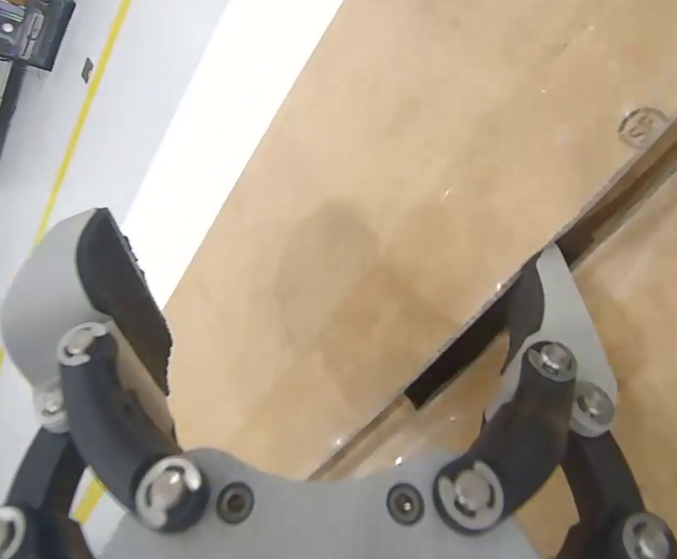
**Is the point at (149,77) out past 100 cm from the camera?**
Yes.

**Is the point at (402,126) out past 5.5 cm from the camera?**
Yes.

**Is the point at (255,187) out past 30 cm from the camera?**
No.

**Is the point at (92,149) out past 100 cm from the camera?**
Yes.

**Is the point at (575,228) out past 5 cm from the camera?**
Yes.

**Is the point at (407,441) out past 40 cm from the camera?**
No.

